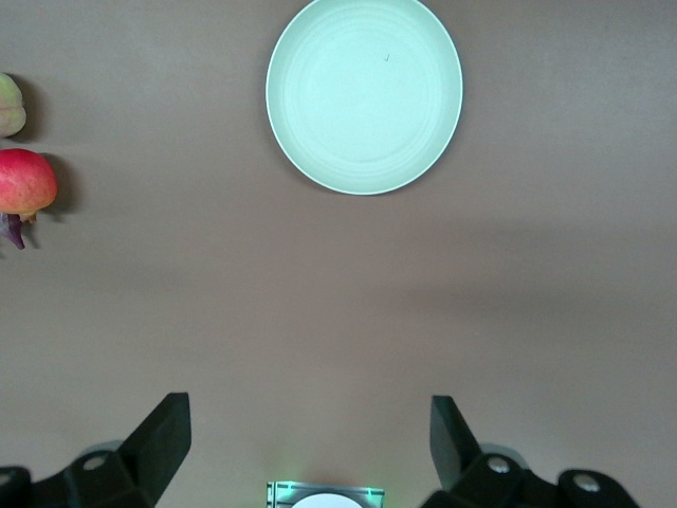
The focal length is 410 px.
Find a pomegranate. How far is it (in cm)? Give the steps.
Location: (26, 182)
Endpoints: (29, 150), (29, 216)
Size in pixels = 216 - 150 = 66 px
Physical size ~ 7.9 cm
Distance = focal length * physical size / size in pixels = 410 * 7.9 / 66 = 49.1 cm
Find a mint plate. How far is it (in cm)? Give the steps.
Location: (364, 95)
Endpoints: (266, 97), (462, 97)
Size in pixels = 462 - 266 = 196 px
Physical size ~ 22.9 cm
Distance = focal length * physical size / size in pixels = 410 * 22.9 / 196 = 47.9 cm
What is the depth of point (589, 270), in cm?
55.0
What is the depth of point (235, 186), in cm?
52.7
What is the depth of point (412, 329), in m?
0.583
